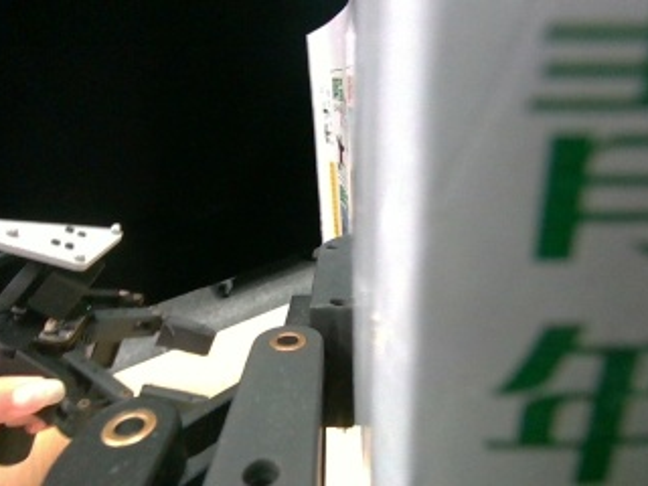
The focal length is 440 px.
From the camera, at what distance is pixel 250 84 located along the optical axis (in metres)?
1.259

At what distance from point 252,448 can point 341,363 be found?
0.122ft

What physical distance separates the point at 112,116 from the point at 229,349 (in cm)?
91.3

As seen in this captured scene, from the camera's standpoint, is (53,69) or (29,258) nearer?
(29,258)

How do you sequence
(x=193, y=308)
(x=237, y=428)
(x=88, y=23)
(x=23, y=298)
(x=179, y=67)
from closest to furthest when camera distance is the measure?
(x=237, y=428) → (x=23, y=298) → (x=88, y=23) → (x=179, y=67) → (x=193, y=308)

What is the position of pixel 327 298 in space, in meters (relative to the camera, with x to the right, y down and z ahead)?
(0.001, 0.013, 0.100)

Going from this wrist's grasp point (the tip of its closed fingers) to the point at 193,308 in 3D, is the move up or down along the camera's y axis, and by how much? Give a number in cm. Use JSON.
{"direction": "down", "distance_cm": 22.7}

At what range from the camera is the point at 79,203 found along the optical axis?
1.176 m

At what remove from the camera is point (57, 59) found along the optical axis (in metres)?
1.021

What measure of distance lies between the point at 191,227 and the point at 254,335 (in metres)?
0.980

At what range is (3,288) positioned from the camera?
263 millimetres

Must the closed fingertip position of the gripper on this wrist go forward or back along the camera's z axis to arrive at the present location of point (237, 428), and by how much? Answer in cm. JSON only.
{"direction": "back", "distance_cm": 4.5}

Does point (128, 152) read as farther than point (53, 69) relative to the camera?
Yes

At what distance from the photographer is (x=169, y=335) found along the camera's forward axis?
1.125ft

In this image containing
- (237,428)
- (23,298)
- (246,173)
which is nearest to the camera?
(237,428)

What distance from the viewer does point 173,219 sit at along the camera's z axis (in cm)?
132.4

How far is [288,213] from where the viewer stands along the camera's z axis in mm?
1520

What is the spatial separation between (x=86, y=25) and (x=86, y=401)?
1.036 m

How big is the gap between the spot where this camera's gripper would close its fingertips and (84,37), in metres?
1.168

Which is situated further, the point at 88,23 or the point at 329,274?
the point at 88,23

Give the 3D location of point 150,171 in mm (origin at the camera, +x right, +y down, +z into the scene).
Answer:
(-466, -195, 1228)

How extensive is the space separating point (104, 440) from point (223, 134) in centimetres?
129.2

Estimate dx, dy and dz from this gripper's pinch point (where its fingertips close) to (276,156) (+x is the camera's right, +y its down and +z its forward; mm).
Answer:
(-164, -277, 1289)

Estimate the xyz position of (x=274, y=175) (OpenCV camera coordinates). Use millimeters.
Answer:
(-155, -217, 1427)

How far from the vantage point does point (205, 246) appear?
141.6cm

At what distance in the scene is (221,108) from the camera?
1252 mm

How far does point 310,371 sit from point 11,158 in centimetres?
123.4
